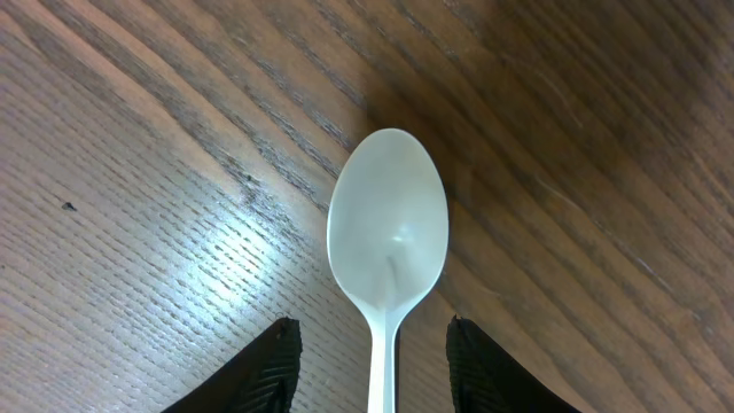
[request] Which horizontal and vertical shift centers the end effector on the white spoon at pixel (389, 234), in cm? Answer in a sentence.
[reply] Correction is 0.7 cm to the right and 1.3 cm up.
[request] Tell me how much farther the gripper must advance to line up with the white spoon. [cm] Tell me briefly.
[reply] 3.1 cm.
